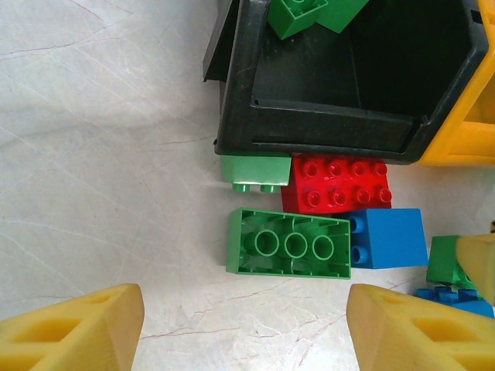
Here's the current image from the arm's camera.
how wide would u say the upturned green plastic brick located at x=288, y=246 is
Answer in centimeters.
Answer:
approx. 3.2 centimeters
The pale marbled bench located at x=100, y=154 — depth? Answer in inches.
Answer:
approx. 6.0 inches
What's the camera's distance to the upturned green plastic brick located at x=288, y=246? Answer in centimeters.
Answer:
approx. 16.2 centimeters
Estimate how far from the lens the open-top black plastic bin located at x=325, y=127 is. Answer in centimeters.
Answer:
approx. 14.7 centimeters
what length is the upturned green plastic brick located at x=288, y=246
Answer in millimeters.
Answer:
approx. 64 millimeters
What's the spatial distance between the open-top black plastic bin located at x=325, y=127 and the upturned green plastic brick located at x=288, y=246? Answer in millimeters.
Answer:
approx. 64 millimeters
